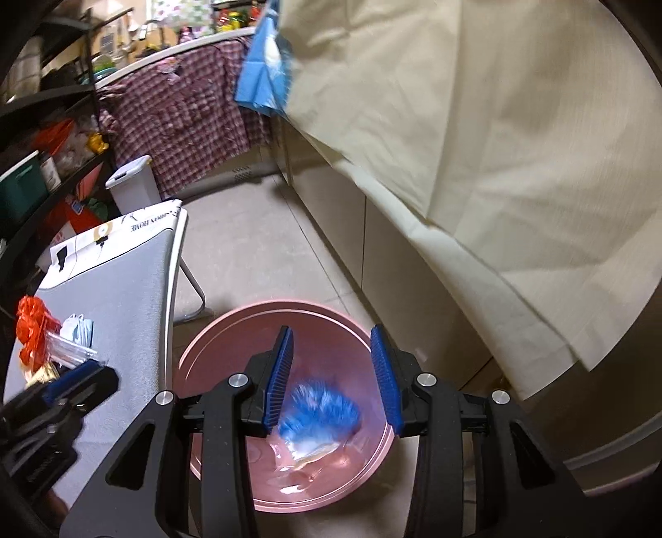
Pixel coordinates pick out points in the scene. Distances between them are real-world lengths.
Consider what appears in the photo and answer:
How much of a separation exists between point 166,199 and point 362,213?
1.13m

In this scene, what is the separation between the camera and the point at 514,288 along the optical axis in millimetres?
99

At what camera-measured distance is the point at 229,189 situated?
1.20 metres

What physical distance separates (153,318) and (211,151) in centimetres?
107.4

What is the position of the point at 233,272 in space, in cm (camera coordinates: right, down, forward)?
(-31.3, 0.3, 77.3)

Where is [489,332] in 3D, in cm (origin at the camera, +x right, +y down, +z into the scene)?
(8.9, 3.5, 11.9)

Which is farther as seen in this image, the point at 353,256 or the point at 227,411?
the point at 353,256

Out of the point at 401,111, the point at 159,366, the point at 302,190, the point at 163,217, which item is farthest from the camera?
the point at 302,190

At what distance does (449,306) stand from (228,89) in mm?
1200

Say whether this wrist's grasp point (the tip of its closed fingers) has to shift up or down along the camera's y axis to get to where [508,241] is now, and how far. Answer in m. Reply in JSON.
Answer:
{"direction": "up", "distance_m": 0.051}

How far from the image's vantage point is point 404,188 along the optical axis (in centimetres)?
16.7

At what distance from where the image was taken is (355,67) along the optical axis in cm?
20.1

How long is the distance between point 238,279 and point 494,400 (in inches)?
30.17

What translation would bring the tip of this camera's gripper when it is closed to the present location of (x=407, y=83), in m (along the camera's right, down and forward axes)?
(0.054, -0.171, 0.010)

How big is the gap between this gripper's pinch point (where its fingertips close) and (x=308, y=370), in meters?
0.29

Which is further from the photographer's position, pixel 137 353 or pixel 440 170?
pixel 137 353

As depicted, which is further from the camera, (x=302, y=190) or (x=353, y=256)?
(x=302, y=190)

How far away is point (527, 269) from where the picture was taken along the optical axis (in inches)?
3.60

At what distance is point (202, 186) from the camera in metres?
1.15

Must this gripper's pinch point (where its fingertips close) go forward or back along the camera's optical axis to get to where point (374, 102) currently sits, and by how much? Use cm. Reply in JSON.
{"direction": "forward", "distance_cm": 5.5}

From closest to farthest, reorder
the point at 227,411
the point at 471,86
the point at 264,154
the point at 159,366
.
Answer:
the point at 227,411, the point at 471,86, the point at 159,366, the point at 264,154

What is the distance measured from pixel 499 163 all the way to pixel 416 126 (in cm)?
6.9

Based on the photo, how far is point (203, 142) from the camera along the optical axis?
98.5 cm

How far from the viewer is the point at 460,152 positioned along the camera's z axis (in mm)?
114

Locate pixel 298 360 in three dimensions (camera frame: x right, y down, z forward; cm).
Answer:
(-5.0, 13.9, 37.7)

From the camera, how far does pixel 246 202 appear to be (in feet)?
3.58

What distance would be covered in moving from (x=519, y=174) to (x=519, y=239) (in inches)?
1.18
